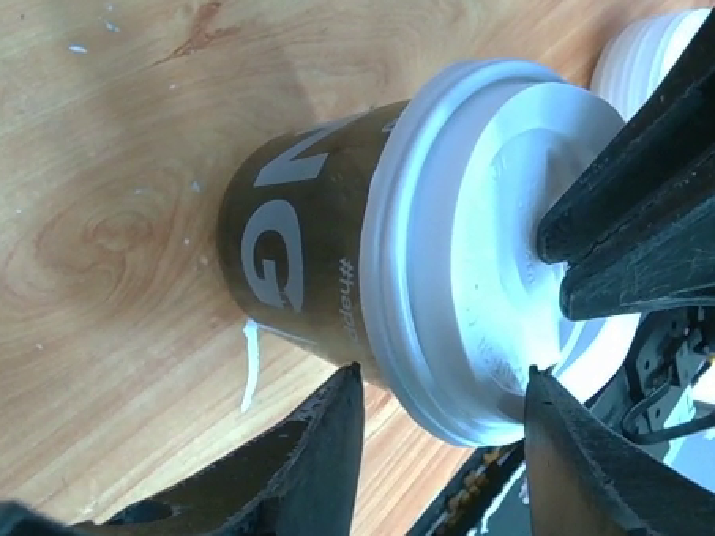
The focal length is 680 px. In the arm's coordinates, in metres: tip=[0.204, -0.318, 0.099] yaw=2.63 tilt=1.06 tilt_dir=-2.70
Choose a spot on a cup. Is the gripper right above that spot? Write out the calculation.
Cup: at (384, 208)
Going straight down, the gripper lands at: (442, 382)
Error right in the image ~ -0.020 m
Error up in the image ~ 0.037 m
Image right, in the arm's axes = (cos(yaw), sin(yaw)) = (cos(2.63), sin(2.63)) = (-0.872, 0.490)
Image up, in the arm's axes = (-sin(yaw), cos(yaw)) = (-0.490, -0.872)
Move = error right * image right + error up * image up = -0.020 * (-0.872, 0.490) + 0.037 * (-0.490, -0.872) = (-0.001, -0.042) m
New position = tip + move = (0.204, -0.318) + (-0.001, -0.042) = (0.203, -0.360) m
Length of the move = sqrt((-0.001)**2 + (-0.042)**2) = 0.042 m
Lined up (within 0.02 m)? 0.042 >= 0.02, so no
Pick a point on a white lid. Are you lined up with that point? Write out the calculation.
White lid: at (499, 134)
Going straight down, the gripper lands at: (442, 382)
Error right in the image ~ 0.002 m
Error up in the image ~ 0.052 m
Image right, in the arm's axes = (cos(yaw), sin(yaw)) = (cos(2.63), sin(2.63)) = (-0.872, 0.490)
Image up, in the arm's axes = (-sin(yaw), cos(yaw)) = (-0.490, -0.872)
Move = error right * image right + error up * image up = 0.002 * (-0.872, 0.490) + 0.052 * (-0.490, -0.872) = (-0.027, -0.044) m
New position = tip + move = (0.204, -0.318) + (-0.027, -0.044) = (0.177, -0.362) m
Length of the move = sqrt((-0.027)**2 + (-0.044)**2) = 0.052 m
Lined up (within 0.02 m)? 0.052 >= 0.02, so no
